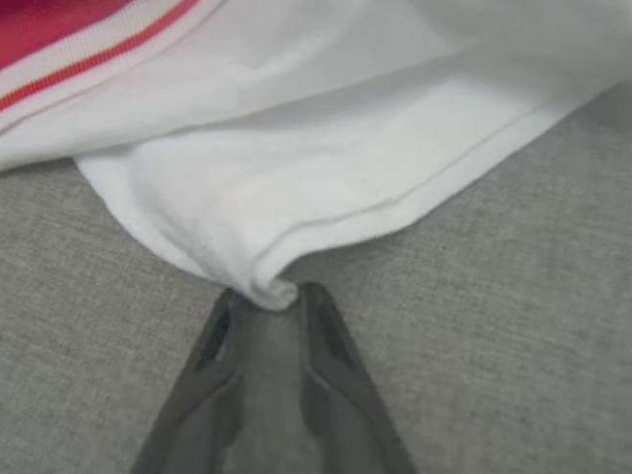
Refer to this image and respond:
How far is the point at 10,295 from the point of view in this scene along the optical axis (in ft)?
0.342

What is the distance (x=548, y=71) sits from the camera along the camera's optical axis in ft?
0.300

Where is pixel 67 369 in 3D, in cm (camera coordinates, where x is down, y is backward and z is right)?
(2.8, -9.6, -5.3)

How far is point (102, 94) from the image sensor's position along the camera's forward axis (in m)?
0.097

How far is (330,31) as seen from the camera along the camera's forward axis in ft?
0.275

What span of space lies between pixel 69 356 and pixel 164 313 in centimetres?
2.3

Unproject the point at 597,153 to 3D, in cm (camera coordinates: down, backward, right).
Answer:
(-1.5, -9.3, 5.1)

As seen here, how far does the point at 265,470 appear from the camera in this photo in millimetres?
84

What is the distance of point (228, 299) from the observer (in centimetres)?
8.5

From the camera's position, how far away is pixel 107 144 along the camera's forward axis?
0.098 meters

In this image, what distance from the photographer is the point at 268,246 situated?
0.080m

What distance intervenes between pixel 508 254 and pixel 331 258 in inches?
1.27

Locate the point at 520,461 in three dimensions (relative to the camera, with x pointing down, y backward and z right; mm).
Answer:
(37, -80, 33)

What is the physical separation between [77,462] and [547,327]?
9.2cm

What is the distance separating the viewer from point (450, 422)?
8.3 centimetres

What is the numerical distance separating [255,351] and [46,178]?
72 millimetres

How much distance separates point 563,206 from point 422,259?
28 millimetres

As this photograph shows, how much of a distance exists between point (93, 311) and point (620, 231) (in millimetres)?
105
